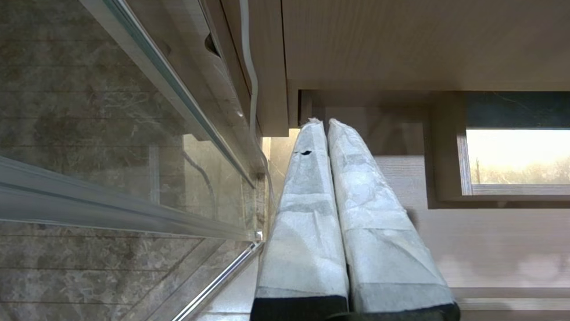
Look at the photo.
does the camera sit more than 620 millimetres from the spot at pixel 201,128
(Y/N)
N
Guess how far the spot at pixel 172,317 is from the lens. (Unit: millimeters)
810
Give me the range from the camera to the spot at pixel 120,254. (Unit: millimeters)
833
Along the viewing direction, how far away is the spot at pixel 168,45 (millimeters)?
292
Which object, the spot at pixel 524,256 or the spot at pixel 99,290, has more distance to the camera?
spot at pixel 99,290
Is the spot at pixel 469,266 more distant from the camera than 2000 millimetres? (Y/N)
N
